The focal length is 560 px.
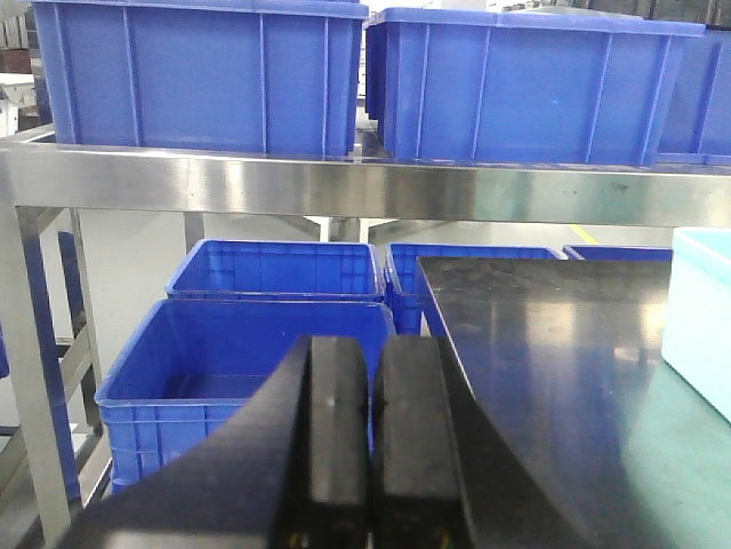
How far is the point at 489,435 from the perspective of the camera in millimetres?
86

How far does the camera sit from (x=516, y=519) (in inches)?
2.62

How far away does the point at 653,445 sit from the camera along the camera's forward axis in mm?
335

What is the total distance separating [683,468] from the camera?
1.045 ft

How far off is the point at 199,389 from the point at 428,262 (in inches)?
22.77

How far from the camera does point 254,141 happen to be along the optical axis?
605 mm

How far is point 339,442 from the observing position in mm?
91

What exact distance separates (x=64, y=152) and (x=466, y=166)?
39.7 centimetres

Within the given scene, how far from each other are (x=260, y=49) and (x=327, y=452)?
0.545m

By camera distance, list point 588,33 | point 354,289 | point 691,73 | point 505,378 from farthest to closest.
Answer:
point 354,289 > point 691,73 > point 588,33 > point 505,378

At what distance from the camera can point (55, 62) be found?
550 mm

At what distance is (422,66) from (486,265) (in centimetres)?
22.4

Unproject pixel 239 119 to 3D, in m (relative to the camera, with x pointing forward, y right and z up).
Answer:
(0.595, -0.119, 0.136)

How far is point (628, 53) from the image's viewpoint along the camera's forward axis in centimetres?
62.6

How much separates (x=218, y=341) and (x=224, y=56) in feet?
1.938

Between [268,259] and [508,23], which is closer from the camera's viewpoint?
[508,23]

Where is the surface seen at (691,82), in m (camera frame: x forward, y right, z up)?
(0.728, 0.433, 0.212)

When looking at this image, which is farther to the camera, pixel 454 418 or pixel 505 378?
pixel 505 378

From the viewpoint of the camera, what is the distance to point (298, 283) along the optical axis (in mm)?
1301

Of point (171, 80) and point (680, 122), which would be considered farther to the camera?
point (680, 122)

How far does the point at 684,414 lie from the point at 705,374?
3.3 cm

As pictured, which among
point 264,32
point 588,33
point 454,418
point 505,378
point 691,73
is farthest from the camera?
point 691,73

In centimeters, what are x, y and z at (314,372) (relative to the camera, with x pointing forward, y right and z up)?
(10.6, -0.7, -2.3)
